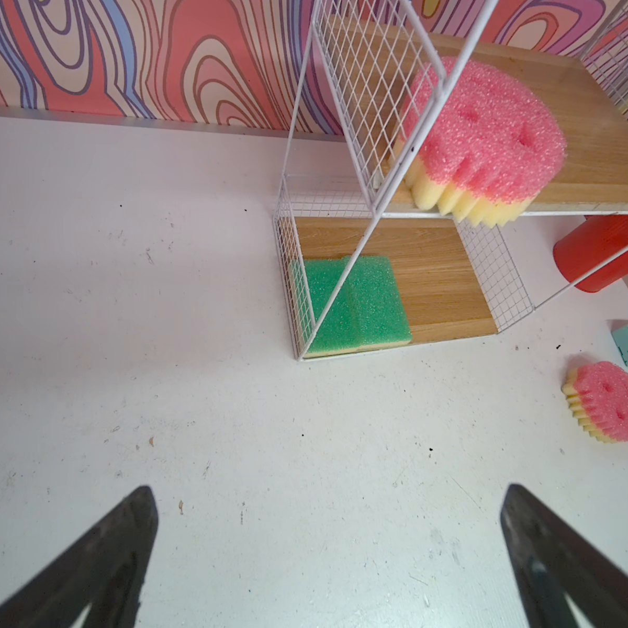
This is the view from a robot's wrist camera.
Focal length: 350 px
how much further does the gripper need to advance to be level with the rectangular sponge -> ~0.305 m
How far do I need to slide sideways to line up with the rectangular sponge? -> right by 0.046 m
